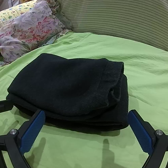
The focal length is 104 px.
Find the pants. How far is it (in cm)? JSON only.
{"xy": [70, 91], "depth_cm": 15.5}
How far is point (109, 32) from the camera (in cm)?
39.6
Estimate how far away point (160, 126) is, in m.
0.145
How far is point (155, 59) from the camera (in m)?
0.266
